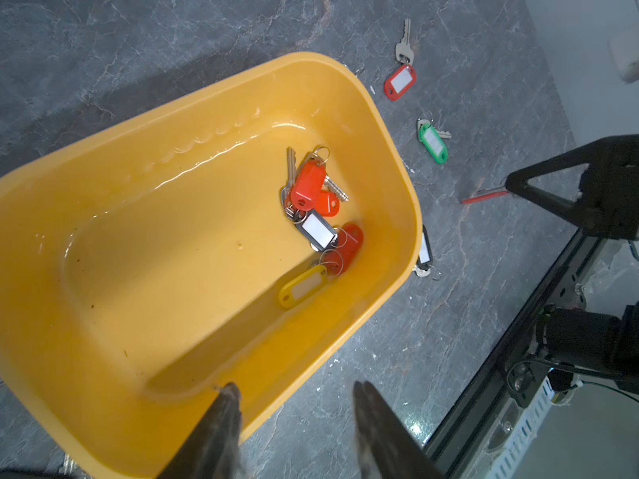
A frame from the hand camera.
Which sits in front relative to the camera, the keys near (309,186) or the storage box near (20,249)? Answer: the storage box
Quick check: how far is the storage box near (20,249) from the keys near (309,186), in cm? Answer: around 18.3 cm
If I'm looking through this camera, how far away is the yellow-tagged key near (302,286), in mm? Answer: around 226 mm
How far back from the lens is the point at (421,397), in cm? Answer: around 29.2 cm
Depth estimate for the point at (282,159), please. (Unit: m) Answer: around 0.230 m
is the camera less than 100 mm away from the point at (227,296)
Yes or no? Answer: no
